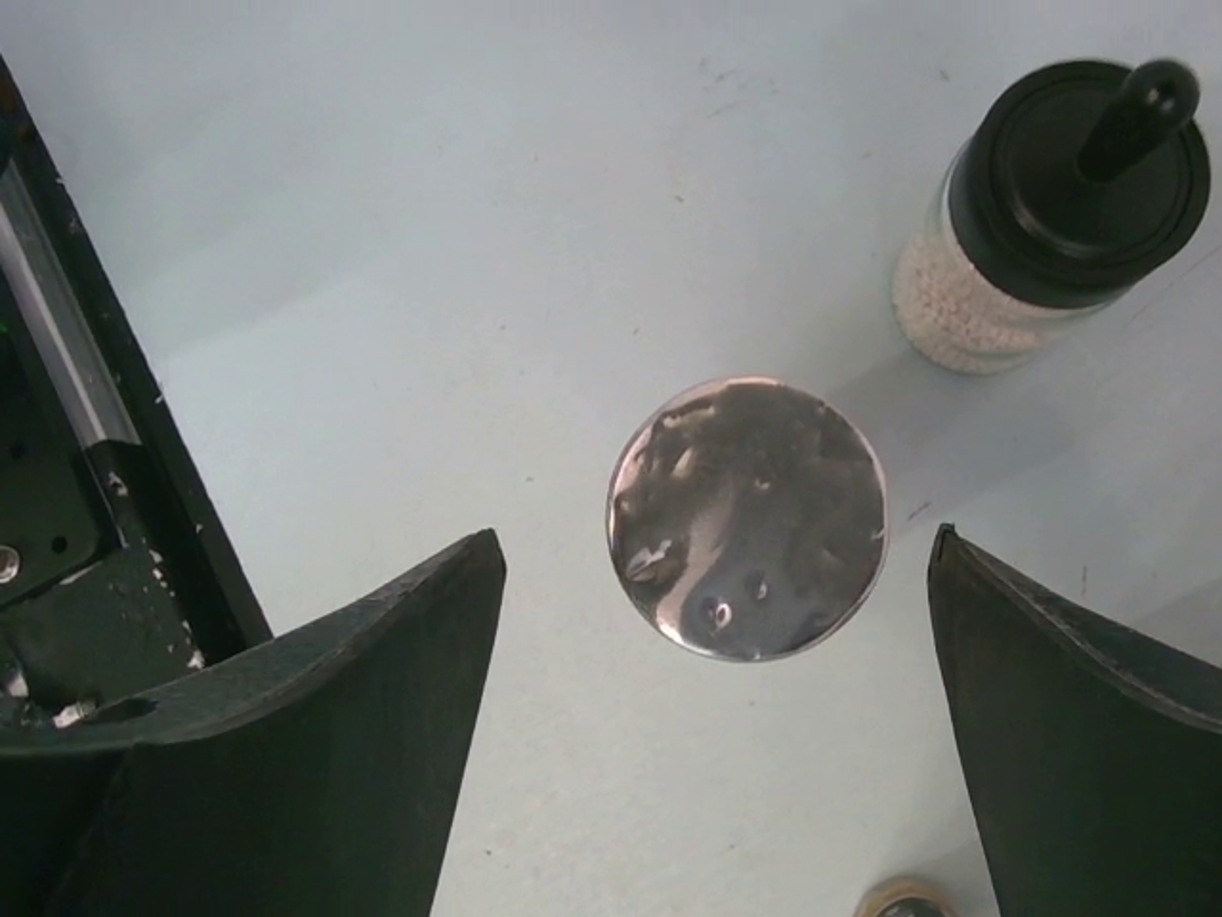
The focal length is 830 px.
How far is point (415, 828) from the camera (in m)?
0.106
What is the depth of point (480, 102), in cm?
33.2
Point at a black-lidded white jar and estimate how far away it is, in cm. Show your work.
Pixel: (1070, 201)
Opposite edges: (985, 120), (1118, 296)
Size in the image = √((1118 - 985)² + (296 - 120)²) = 221 px
Physical size ≈ 5.8 cm
Distance from the camera = focal length × physical size / size in the image = 830 × 5.8 / 221 = 21.8 cm
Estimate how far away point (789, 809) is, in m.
0.299
